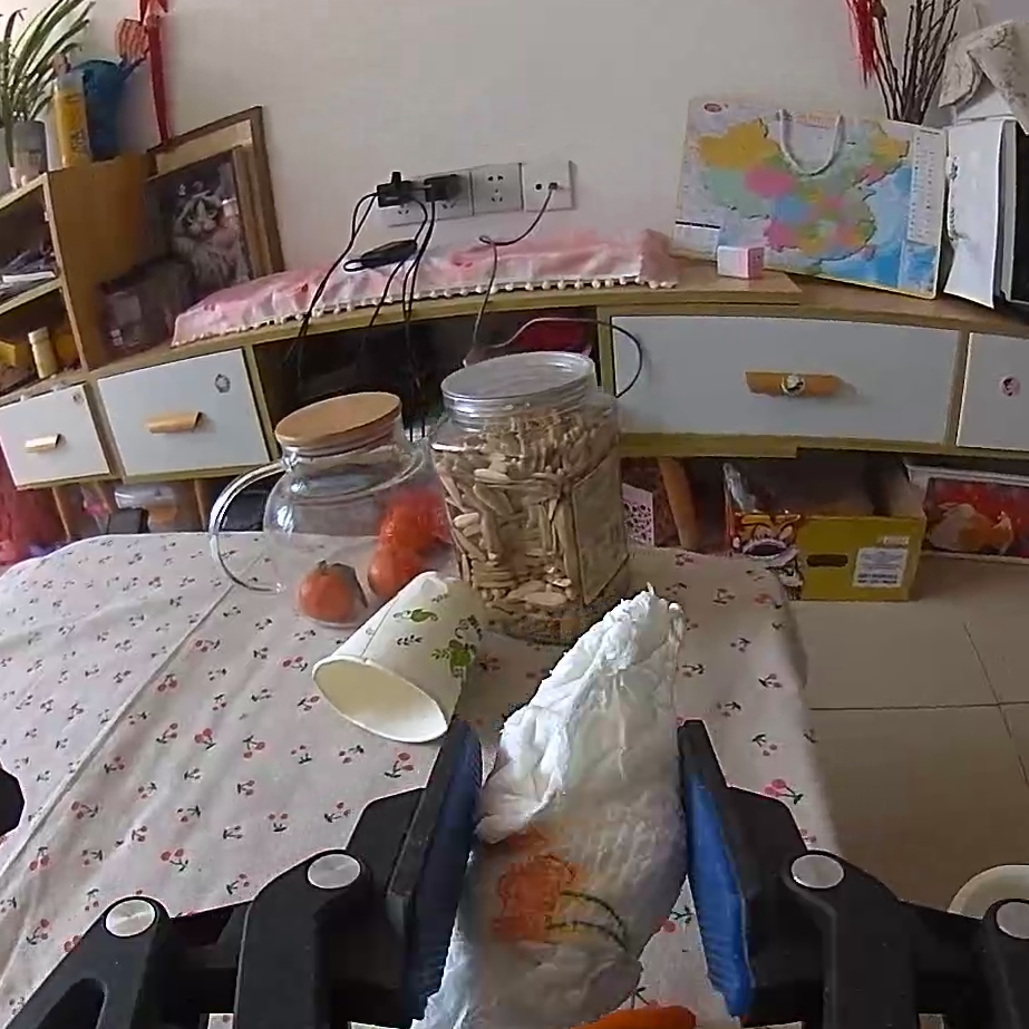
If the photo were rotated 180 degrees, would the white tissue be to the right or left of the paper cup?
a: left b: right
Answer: a
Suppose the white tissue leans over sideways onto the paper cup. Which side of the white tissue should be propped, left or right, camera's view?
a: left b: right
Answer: a
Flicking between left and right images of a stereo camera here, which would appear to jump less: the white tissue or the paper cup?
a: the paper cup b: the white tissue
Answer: a
